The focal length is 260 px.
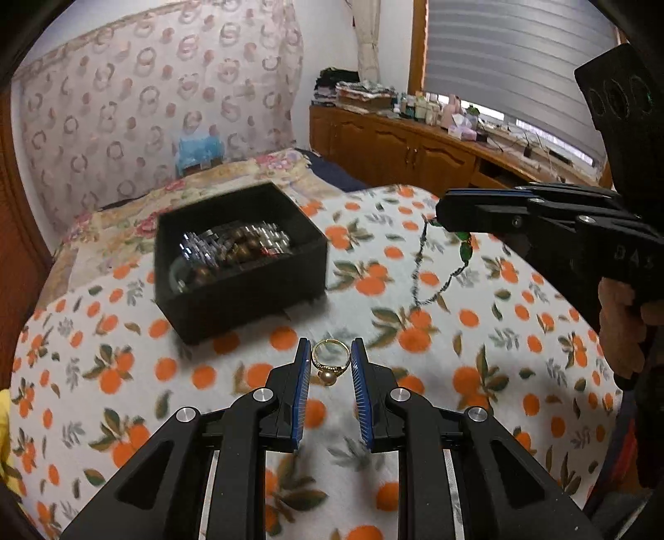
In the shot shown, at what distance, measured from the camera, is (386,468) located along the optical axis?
0.12 m

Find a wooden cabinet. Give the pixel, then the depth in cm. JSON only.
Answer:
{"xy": [394, 150], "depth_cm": 138.2}

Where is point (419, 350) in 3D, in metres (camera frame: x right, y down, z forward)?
(0.068, 0.053, 0.185)

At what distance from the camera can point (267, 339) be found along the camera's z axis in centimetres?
18.6

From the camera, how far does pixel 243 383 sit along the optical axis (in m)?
0.16

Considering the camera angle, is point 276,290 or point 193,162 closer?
point 276,290

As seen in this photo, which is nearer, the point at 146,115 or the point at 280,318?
the point at 280,318

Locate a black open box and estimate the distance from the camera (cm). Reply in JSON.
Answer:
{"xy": [249, 299], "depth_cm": 17.8}

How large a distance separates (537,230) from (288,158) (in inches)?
54.68

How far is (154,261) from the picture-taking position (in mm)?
160

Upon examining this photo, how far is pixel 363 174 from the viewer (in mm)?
1709

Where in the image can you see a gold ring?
(328, 360)

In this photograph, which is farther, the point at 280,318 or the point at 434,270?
the point at 434,270

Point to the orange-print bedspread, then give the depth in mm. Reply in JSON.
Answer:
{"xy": [477, 374], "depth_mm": 169}

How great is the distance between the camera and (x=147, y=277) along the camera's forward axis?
22.3 centimetres

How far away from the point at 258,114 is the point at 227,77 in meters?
0.42

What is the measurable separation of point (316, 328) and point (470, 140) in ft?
4.72

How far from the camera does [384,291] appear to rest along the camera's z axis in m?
0.23

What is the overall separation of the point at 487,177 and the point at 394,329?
118.2 centimetres

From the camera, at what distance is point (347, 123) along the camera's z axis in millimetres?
1599

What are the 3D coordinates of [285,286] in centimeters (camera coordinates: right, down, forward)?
(-3.5, 0.3, 18.8)
